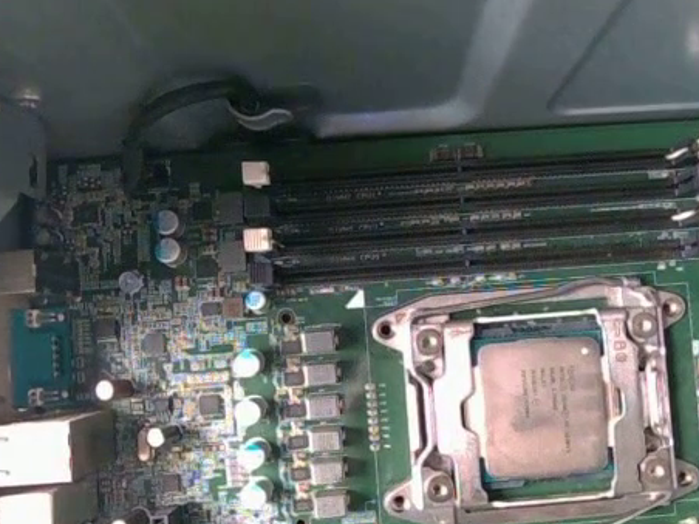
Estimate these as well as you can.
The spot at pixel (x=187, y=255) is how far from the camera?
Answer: Approximately 20.5 centimeters.
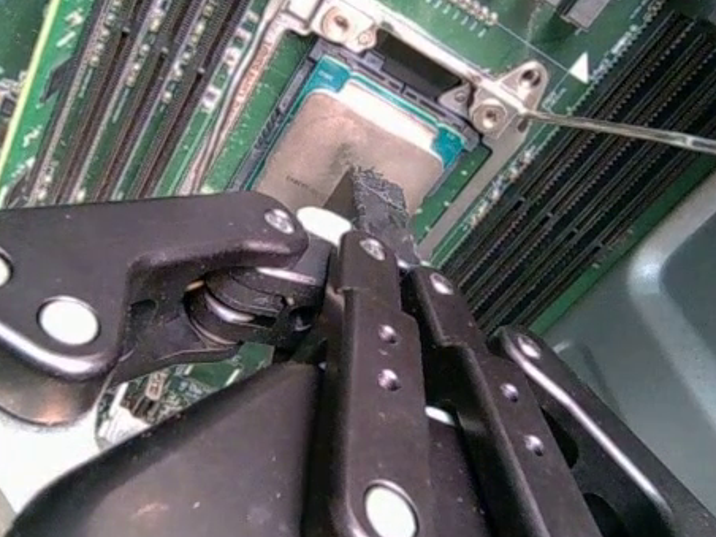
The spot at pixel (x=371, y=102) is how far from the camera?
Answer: Approximately 16.1 centimeters.
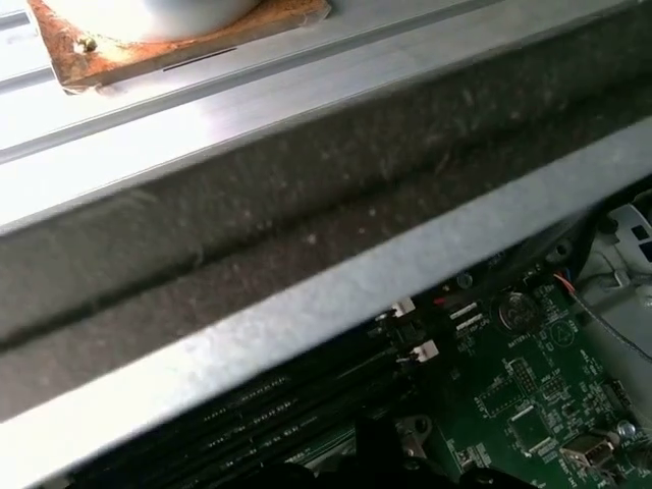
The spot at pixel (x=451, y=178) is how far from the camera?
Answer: Approximately 3.9 centimeters.
